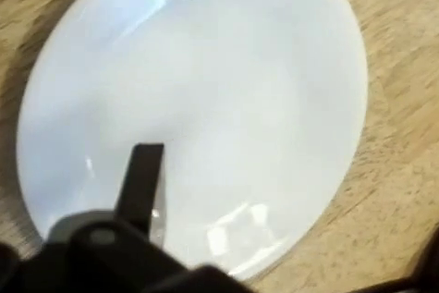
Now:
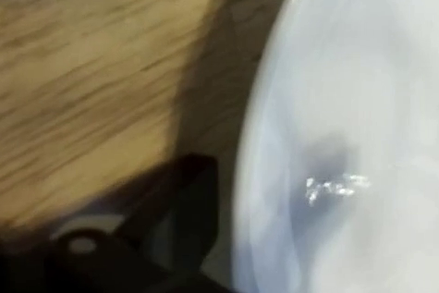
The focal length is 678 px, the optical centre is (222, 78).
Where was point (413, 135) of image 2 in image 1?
[199, 125]
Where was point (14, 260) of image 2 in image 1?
on the gripper
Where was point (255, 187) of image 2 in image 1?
[34, 173]
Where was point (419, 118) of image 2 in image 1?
[201, 114]
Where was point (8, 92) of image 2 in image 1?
out of view
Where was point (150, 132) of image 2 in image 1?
out of view
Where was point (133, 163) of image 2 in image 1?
out of view
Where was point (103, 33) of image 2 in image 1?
out of view
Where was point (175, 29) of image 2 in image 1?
out of view
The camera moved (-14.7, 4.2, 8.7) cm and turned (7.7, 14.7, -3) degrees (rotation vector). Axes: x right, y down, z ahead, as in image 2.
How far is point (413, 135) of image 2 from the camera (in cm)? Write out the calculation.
Match in image 1: (199, 125)
Lens distortion: small
Without the rotation = (199, 125) rotated by (-7.7, -14.7, 3) degrees = (12, 216)
Disparity in x = 12 - 413 = -401 px
Pixels from centre = 12 - 222 = -210 px
Depth = (focal length × move right - pixels from centre × move ahead) / disparity = (678 × (-14.7) - (-210) × 8.7) / (-401) = (-9966.6 - (-1827)) / (-401) = -8139.6 / (-401) = 20.3 cm
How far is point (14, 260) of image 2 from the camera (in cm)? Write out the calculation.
Match in image 1: it moves with the camera, so can't triangulate
Estimated depth ≈ 10.8 cm
